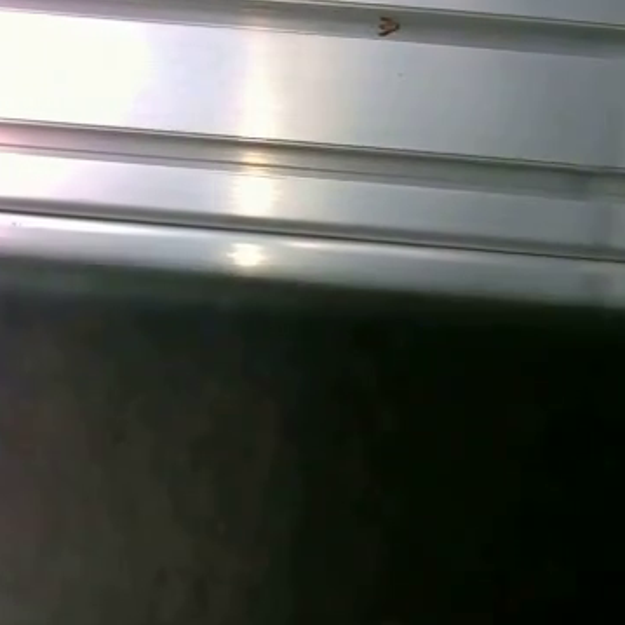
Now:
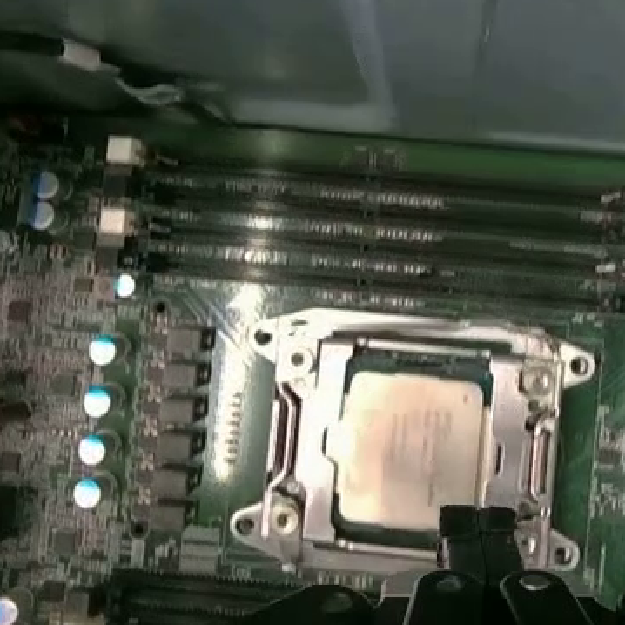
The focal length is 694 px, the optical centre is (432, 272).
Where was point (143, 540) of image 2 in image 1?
out of view
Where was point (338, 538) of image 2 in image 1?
out of view
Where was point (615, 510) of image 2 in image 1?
out of view
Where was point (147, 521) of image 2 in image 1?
out of view
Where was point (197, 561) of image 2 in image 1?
out of view
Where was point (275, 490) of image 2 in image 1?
out of view
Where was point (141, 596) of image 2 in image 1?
out of view
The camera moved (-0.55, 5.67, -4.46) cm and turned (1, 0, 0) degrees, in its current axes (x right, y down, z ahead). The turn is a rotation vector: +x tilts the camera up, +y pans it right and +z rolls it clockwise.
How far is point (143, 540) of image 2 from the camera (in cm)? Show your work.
In image 1: out of view, so can't triangulate
Depth ≈ 20.3 cm
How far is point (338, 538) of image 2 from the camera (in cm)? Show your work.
In image 1: out of view, so can't triangulate
Depth ≈ 20.0 cm
